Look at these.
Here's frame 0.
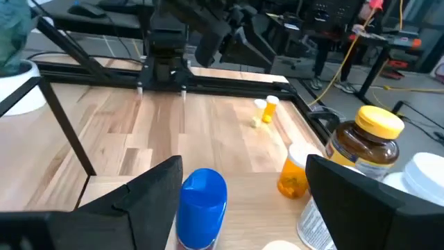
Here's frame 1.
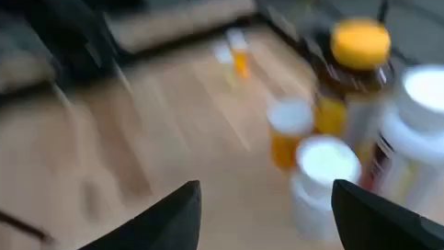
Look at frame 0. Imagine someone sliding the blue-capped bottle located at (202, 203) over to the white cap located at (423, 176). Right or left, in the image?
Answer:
Right.
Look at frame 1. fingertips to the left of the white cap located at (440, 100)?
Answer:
Yes.
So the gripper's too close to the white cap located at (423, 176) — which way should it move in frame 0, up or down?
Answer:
Up.
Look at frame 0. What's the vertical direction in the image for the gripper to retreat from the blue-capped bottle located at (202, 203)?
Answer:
Up.
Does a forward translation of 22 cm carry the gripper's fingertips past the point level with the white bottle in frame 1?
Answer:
Yes.
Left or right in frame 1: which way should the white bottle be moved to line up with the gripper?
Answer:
Left.
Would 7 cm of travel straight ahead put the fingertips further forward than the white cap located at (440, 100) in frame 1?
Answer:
No.
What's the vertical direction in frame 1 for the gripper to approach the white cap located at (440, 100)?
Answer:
Up.
